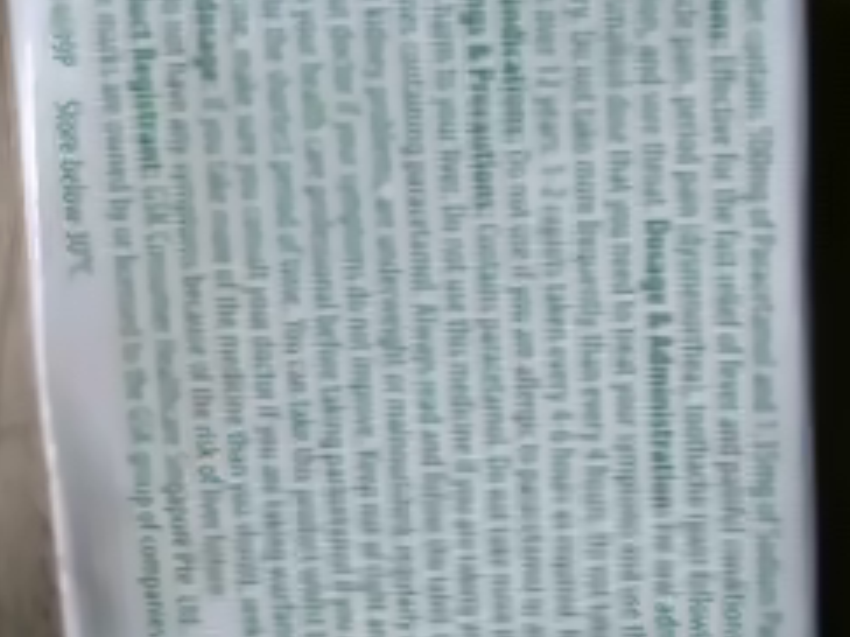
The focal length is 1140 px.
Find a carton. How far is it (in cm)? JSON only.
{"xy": [431, 442], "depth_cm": 7.6}
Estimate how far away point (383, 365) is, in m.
0.075
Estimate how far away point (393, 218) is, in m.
0.074
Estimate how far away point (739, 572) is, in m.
0.075
